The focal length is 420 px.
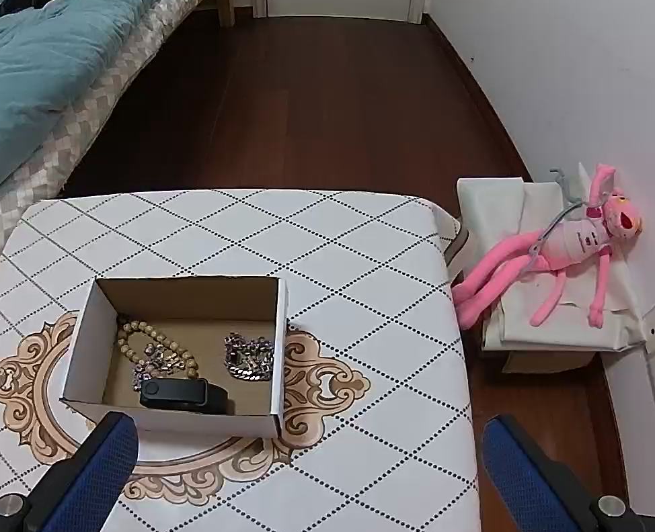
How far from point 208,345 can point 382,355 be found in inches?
6.47

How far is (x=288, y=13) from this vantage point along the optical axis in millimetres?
1985

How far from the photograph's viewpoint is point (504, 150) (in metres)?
1.282

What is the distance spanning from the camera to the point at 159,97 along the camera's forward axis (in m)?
1.449

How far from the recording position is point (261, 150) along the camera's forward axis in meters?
1.255

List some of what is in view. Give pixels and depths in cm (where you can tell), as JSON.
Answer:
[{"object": "beige bead bracelet", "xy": [130, 335]}, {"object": "pink plush toy", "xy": [567, 251], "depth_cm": 73.1}, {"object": "open cardboard box", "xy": [80, 352], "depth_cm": 30.0}, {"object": "black band", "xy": [184, 395]}, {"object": "silver chain", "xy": [251, 355]}]

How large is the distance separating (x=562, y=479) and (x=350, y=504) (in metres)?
0.269

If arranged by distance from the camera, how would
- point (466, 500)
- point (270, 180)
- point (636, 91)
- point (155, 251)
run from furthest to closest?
1. point (270, 180)
2. point (636, 91)
3. point (155, 251)
4. point (466, 500)

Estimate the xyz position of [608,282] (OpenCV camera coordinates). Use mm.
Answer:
(567, 22, 697)

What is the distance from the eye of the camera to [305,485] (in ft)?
0.995

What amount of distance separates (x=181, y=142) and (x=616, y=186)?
1243mm

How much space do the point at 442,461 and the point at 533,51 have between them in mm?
1181

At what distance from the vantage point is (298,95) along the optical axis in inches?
57.57

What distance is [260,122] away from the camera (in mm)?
1344

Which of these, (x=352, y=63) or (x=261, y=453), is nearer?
(x=261, y=453)

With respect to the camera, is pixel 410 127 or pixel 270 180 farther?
pixel 410 127

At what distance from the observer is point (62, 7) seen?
2.870 feet

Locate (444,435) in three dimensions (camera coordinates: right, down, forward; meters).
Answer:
(0.104, 0.147, 0.333)
